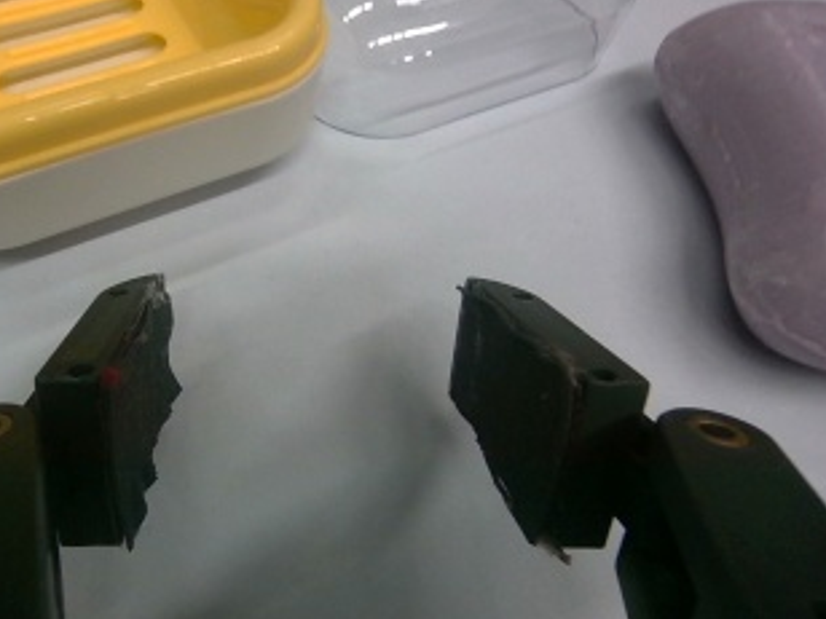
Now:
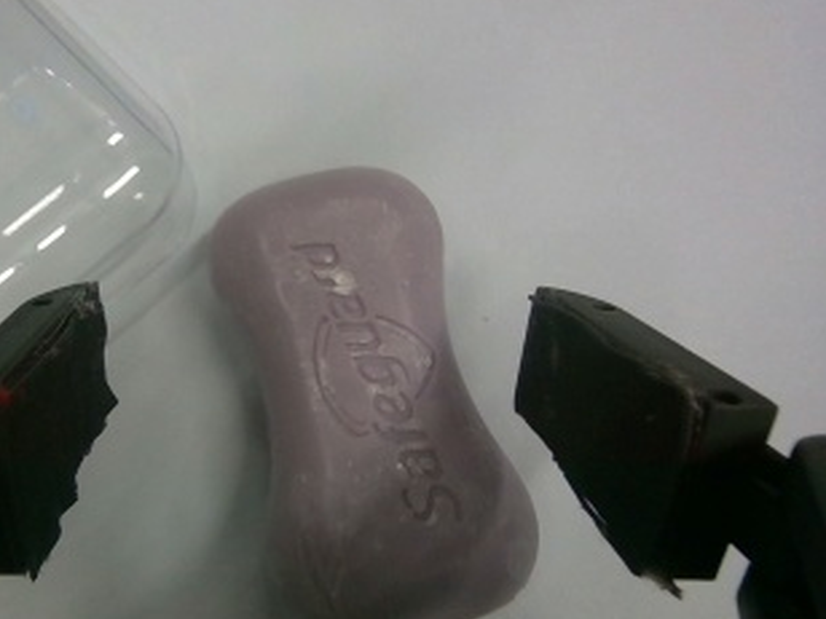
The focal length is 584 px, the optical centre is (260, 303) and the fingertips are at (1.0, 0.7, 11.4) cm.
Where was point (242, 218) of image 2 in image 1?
[737, 14]
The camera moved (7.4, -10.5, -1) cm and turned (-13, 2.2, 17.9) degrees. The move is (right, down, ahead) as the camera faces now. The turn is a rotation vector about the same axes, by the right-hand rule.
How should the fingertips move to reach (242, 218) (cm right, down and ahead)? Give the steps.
Match in image 1: (737, 14)
Lens distortion: small
Without the rotation = (737, 14) rotated by (13, -2.2, -17.9) degrees = (636, -323)
Parallax in y = -323 − 218 = -541 px
Pixels from centre = -323 − 303 = -626 px
Depth = (focal length × move down − pixels from centre × move ahead) ÷ parallax = (584 × (-10.5) − (-626) × (-1)) ÷ (-541) = (-6132 − 626) ÷ (-541) = -6758 ÷ (-541) = 12.5 cm
Right of the camera = (x − centre x) × depth ÷ focal length = (242 − 260) × 12.5 ÷ 584 = -0.4 cm
Down from the camera = (y − centre y) × depth ÷ focal length = (218 − 303) × 12.5 ÷ 584 = -1.8 cm
From the fingertips = (right, down, depth) − fingertips = (-0.4, -1.8, 12.5) − (1.0, 0.7, 11.4) = (-1.4, -2.5, 1.1) cm
Between the fingers? no
